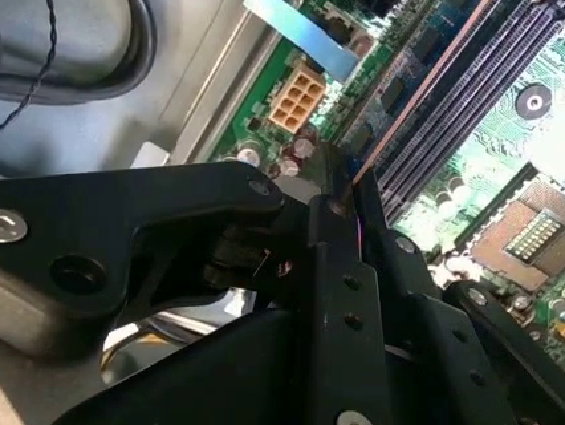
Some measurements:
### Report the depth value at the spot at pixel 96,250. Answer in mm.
75 millimetres or so.

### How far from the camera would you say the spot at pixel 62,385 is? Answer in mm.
About 68 millimetres.

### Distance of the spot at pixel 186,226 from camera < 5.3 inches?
yep

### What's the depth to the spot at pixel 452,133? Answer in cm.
Approximately 16.8 centimetres.

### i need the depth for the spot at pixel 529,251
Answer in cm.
I'd say 19.5 centimetres.

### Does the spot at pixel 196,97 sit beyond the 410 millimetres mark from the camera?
nope

